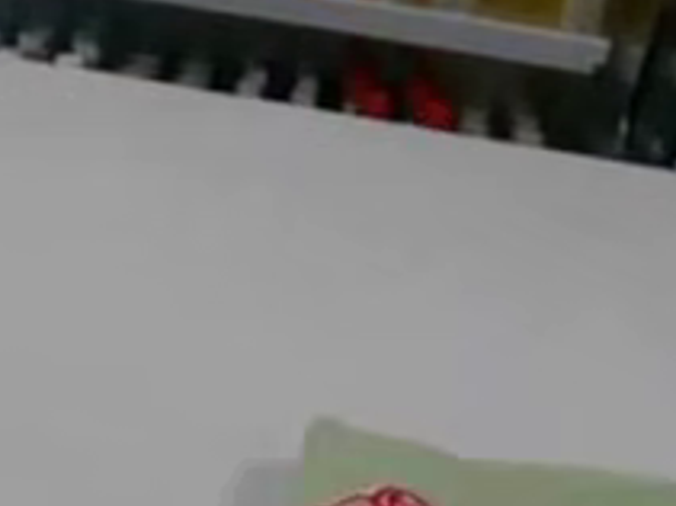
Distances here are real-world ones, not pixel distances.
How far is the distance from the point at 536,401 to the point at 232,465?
0.118 meters

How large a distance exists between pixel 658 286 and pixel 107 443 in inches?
10.60

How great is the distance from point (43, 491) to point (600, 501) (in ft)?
0.495

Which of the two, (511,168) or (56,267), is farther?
(511,168)

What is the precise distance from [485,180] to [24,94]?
0.236 m

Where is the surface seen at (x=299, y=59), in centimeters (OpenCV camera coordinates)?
(-5.8, -26.4, 152.0)

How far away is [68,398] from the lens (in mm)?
310

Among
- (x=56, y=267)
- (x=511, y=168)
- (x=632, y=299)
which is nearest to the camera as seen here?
(x=56, y=267)

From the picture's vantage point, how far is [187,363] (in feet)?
1.118

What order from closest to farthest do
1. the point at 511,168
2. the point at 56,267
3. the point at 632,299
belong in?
the point at 56,267 < the point at 632,299 < the point at 511,168

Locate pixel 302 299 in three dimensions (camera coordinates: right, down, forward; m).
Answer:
(-0.014, 0.018, 0.395)

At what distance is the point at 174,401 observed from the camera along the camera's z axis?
0.320m

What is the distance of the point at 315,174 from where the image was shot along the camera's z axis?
511 millimetres

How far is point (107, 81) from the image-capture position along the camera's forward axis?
578 mm

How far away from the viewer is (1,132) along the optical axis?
49.0 centimetres

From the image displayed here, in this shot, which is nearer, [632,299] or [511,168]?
[632,299]

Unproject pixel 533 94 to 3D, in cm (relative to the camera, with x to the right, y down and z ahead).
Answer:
(26.8, -21.5, 154.8)

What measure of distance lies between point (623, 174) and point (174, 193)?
0.258 m

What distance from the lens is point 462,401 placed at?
1.157ft

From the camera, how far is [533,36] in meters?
1.288

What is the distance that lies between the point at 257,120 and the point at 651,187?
0.695 ft

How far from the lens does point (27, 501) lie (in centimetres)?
26.6
